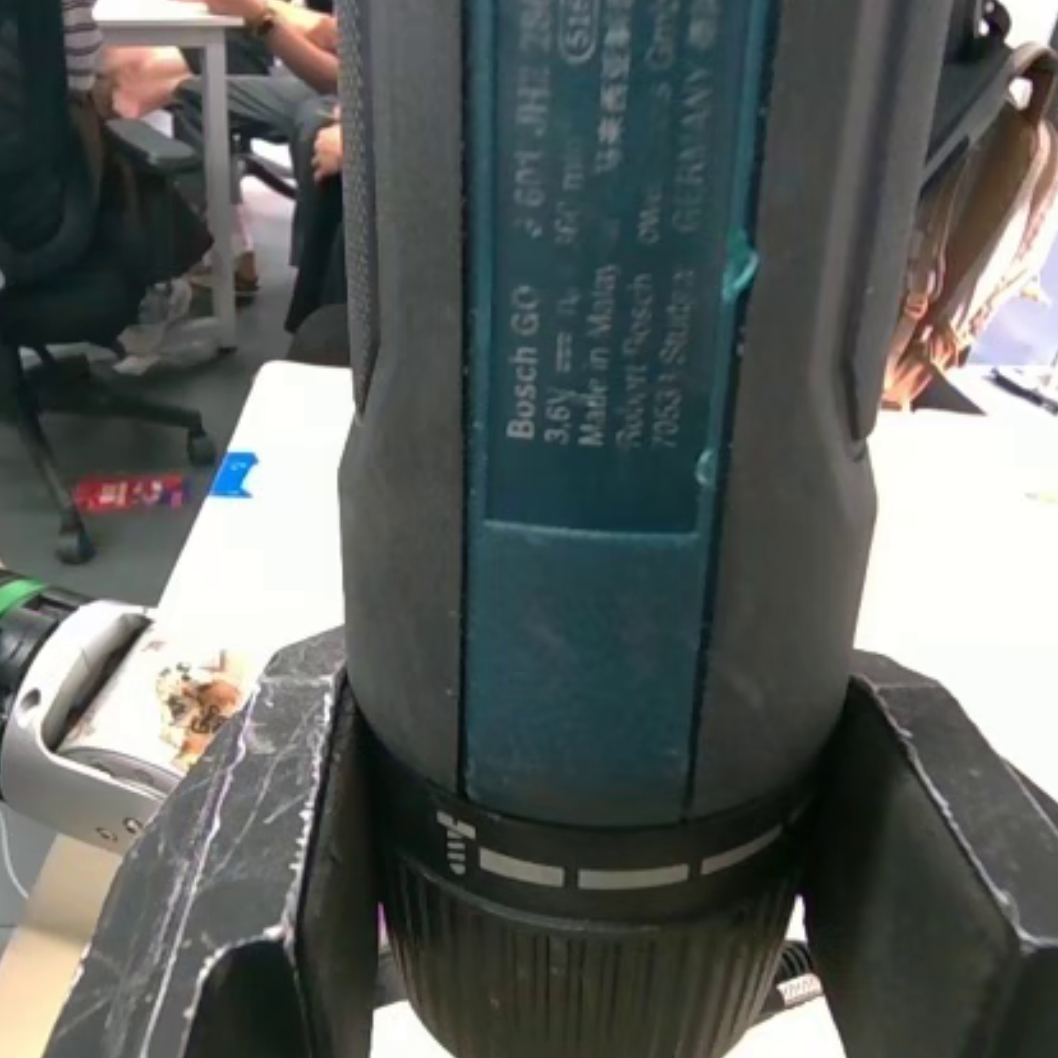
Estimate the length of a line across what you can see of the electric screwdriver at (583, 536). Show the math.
Actual size ≈ 3.5 cm
Edge pixels: (343, 536), (870, 536)
Apparent size = 870 − 343 = 527 px
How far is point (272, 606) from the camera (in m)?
0.409
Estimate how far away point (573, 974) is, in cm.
7.5
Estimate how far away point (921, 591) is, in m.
0.448
